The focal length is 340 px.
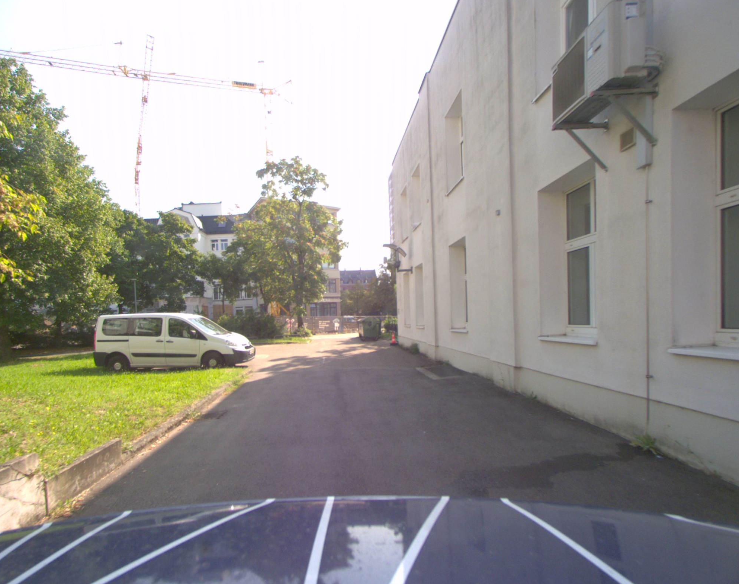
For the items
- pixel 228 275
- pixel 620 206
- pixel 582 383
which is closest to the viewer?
pixel 620 206

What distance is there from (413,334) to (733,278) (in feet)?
34.3

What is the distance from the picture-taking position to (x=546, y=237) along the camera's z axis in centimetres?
560

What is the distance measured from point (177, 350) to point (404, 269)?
862cm

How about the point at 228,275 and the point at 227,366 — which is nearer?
the point at 227,366

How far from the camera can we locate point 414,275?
43.9 feet

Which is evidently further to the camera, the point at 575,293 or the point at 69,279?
the point at 69,279

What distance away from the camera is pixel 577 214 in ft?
18.9

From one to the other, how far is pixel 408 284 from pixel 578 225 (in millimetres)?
9627

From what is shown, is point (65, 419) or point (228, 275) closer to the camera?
point (65, 419)

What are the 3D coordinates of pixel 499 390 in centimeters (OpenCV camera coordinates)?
(252, 196, 684)

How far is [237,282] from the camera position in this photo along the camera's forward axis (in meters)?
26.5

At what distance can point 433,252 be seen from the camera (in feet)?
35.0

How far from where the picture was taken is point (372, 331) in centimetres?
1999

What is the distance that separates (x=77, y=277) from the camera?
45.3ft

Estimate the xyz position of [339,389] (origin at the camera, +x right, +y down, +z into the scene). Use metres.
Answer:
(-0.67, 2.11, 7.11)

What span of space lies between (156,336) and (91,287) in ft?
24.9

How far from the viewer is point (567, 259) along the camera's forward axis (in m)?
5.60

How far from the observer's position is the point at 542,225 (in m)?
5.61

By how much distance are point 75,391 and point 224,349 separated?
3826 mm

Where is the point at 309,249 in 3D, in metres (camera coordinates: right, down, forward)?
(-4.49, -3.00, 24.68)

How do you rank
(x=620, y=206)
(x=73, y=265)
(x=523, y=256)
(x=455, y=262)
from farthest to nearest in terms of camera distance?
(x=73, y=265) > (x=455, y=262) > (x=523, y=256) > (x=620, y=206)

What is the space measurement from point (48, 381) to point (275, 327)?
1830 cm
